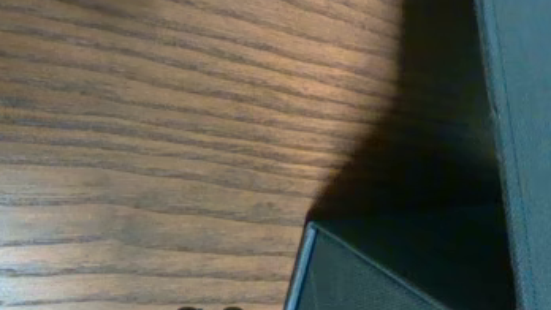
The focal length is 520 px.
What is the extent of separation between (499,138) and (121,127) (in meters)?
0.097

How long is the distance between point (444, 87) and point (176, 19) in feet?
0.401

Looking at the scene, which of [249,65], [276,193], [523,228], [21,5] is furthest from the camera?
[276,193]

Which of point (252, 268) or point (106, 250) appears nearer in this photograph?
point (106, 250)

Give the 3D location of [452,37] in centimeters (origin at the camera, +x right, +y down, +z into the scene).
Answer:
(6.7, -4.5, 20.7)

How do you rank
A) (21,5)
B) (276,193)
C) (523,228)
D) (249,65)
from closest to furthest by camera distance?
(21,5) → (523,228) → (249,65) → (276,193)

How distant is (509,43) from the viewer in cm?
14.2

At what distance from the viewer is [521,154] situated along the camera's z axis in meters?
0.137

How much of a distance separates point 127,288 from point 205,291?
1.18 inches

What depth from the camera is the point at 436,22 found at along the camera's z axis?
19.8 centimetres

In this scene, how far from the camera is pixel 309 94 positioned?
0.173 m

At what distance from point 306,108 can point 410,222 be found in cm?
7.5

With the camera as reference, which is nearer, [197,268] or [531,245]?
[531,245]

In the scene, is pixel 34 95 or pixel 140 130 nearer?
pixel 34 95

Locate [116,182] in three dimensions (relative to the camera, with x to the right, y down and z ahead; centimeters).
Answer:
(-4.5, 0.8, 14.1)

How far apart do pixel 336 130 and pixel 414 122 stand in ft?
0.135

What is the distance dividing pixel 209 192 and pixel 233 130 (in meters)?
0.021

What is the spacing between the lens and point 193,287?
0.172 m

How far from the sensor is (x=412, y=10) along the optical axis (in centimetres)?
18.9

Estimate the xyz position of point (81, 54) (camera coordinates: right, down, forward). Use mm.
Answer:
(-49, -25, 123)

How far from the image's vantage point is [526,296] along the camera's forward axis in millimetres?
131

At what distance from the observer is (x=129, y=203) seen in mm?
146

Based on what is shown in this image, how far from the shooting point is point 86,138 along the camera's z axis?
0.431ft
